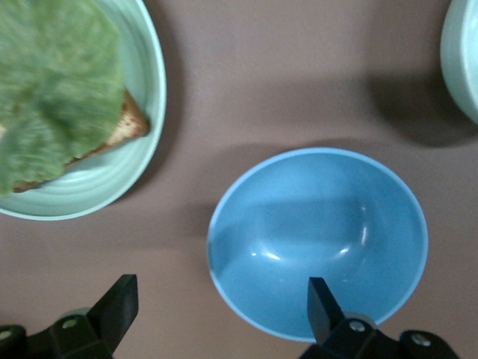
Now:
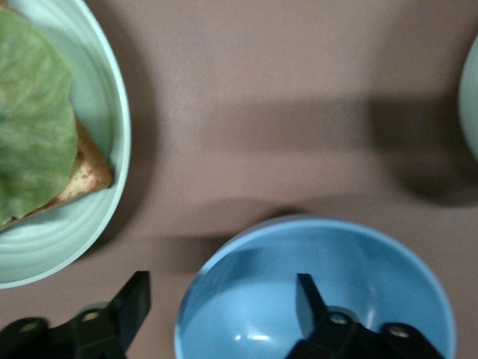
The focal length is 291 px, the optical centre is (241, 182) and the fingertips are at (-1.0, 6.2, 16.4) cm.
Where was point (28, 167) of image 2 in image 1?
[82, 116]
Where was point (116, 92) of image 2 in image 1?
[151, 52]
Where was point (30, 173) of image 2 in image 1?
[83, 121]
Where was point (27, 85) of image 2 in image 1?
[80, 47]
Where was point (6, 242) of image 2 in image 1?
[60, 185]
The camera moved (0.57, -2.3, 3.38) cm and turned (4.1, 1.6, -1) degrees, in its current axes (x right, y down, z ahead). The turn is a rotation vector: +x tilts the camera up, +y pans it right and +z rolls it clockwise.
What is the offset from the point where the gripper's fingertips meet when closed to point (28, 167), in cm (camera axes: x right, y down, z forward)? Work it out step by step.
Match in image 1: (82, 116)
Lens distortion: small
Corrected for the turn = (82, 116) rotated by (-4.1, -1.6, 1) degrees = (75, 134)
Shift in x = 75 - 28 = 47 px
Pixels from centre = 75 - 241 = -166 px
Depth = (focal length × move right - pixels from centre × move ahead) / shift = (291 × 0.57 - (-166) × 3.38) / 47 = (165.87 - (-561.08)) / 47 = 726.95 / 47 = 15.5 cm
Right of the camera ≈ -11.5 cm
Down from the camera ≈ -0.8 cm
Offset = (right, down, depth) - fingertips = (-11.5, -0.8, 15.5) - (-1.0, 6.2, 16.4) = (-10.5, -7.0, -0.9) cm
If I closed now, would that point be between the fingertips? no
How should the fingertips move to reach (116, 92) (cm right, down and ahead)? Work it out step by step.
Match in image 1: (151, 52)
Lens distortion: small
Corrected for the turn = (151, 52) rotated by (-4.1, -1.6, 1) degrees = (147, 74)
Shift in x = 147 - 116 = 31 px
Pixels from centre = 147 - 241 = -94 px
Depth = (focal length × move right - pixels from centre × move ahead) / shift = (291 × 0.57 - (-94) × 3.38) / 31 = (165.87 - (-317.72)) / 31 = 483.59 / 31 = 15.6 cm
Right of the camera = (x - centre x) × depth / focal length = (116 - 241) × 15.6 / 291 = -6.7 cm
Down from the camera = (y - centre y) × depth / focal length = (92 - 182) × 15.6 / 291 = -4.8 cm
Offset = (right, down, depth) - fingertips = (-6.7, -4.8, 15.6) - (-1.0, 6.2, 16.4) = (-5.7, -11.0, -0.8) cm
If I closed now, would that point be between the fingertips? no
